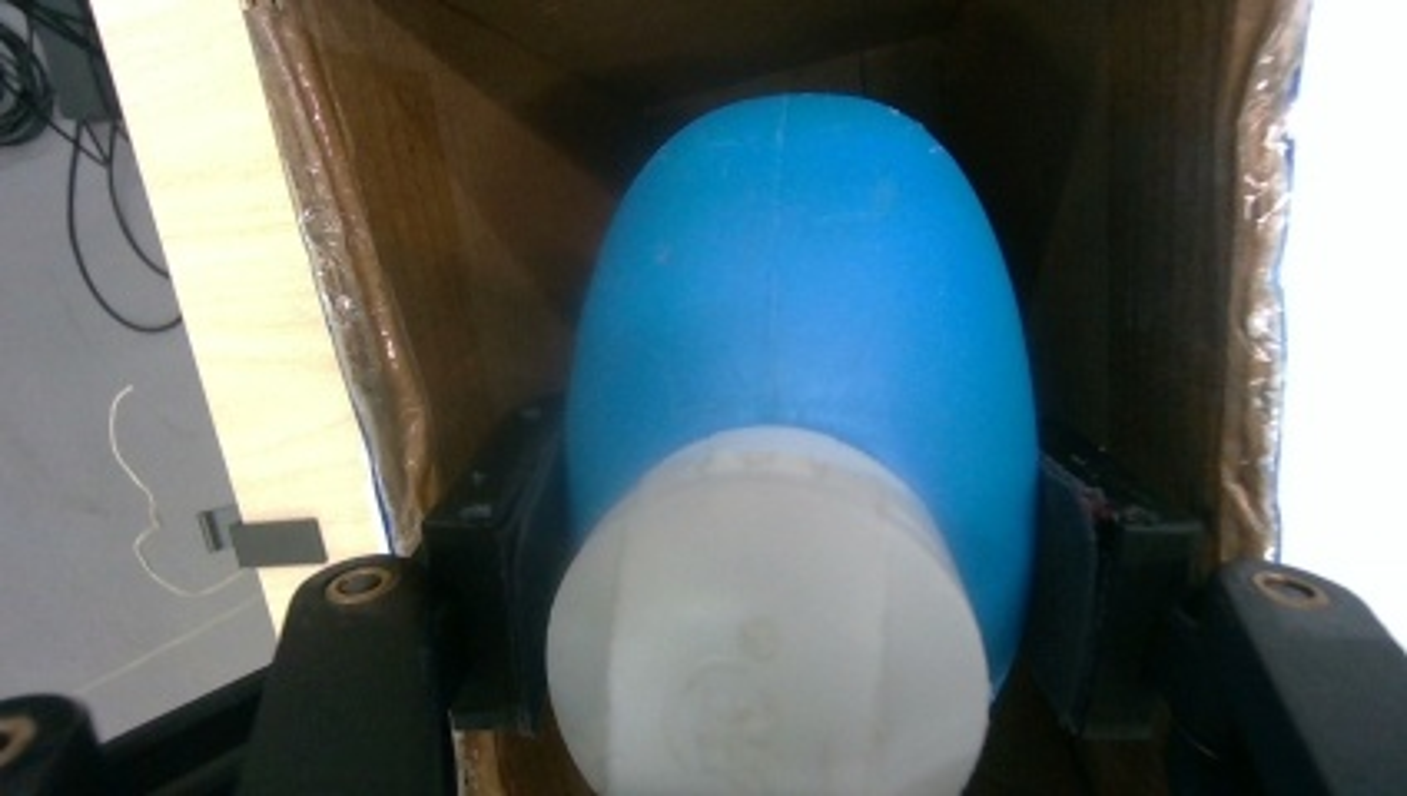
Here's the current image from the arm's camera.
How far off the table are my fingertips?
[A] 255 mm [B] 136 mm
B
